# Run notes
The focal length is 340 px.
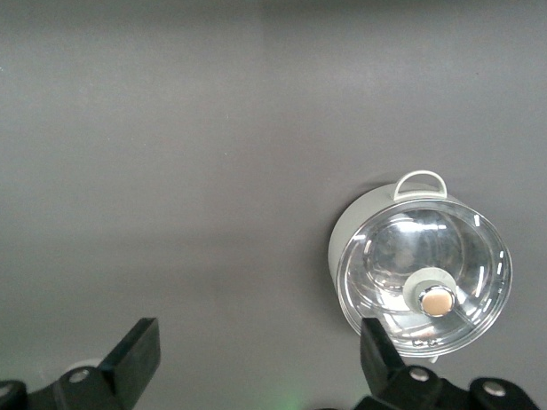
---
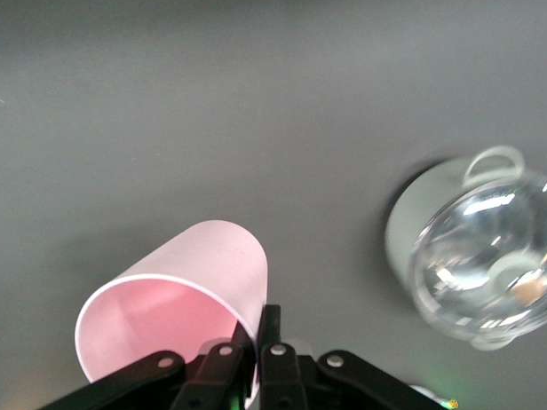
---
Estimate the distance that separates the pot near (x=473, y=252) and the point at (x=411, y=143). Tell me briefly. They're about 20.5 cm apart.
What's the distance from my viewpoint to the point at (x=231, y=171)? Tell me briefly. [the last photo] It's roughly 55.3 cm from the lens.
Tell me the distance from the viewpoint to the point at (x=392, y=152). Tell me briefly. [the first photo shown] Somewhere near 56.9 cm.
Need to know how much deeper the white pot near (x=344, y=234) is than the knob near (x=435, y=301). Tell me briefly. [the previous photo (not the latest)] About 8.8 cm further away.
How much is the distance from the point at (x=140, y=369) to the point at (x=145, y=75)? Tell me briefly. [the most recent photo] About 49.2 cm.
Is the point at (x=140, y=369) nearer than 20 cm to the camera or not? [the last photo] yep
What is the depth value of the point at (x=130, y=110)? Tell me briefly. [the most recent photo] The camera is 52.5 cm from the point at (x=130, y=110).
